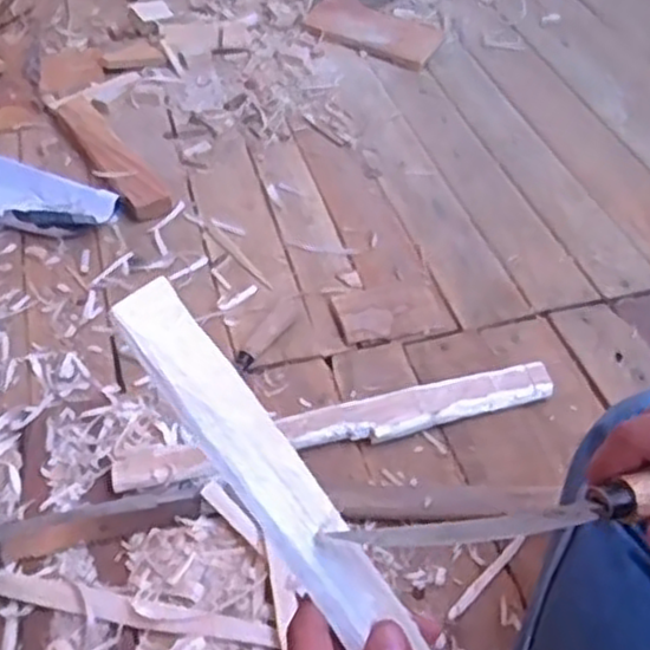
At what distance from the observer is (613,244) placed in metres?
1.077

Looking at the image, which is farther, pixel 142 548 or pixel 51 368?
pixel 51 368

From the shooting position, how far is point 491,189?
113.0cm

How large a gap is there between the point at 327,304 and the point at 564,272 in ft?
0.969

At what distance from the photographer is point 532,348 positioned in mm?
939

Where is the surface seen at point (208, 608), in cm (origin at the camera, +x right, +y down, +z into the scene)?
(-9.4, 22.9, 71.4)

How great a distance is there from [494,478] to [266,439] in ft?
1.665

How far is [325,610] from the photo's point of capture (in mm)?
354

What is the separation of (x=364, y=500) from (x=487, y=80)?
0.810 meters

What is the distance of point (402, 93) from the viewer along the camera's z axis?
1.300m

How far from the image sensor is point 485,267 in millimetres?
1016

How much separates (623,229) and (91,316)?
687mm

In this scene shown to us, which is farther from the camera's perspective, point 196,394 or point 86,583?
point 86,583

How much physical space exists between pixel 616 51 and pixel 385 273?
708 millimetres

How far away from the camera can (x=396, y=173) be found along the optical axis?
1156mm

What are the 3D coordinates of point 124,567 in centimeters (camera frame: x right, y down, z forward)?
(-16.8, 20.2, 73.6)

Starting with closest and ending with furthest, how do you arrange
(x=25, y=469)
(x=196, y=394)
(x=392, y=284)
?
(x=196, y=394) → (x=25, y=469) → (x=392, y=284)

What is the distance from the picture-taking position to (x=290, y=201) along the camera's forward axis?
109.1 centimetres

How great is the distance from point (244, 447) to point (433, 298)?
664 millimetres

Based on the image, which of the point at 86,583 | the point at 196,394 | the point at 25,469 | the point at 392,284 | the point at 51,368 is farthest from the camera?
the point at 392,284

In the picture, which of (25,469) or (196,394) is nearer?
(196,394)

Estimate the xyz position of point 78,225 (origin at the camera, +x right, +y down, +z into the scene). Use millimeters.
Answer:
(-295, -122, 1010)

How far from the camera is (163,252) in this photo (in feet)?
3.356
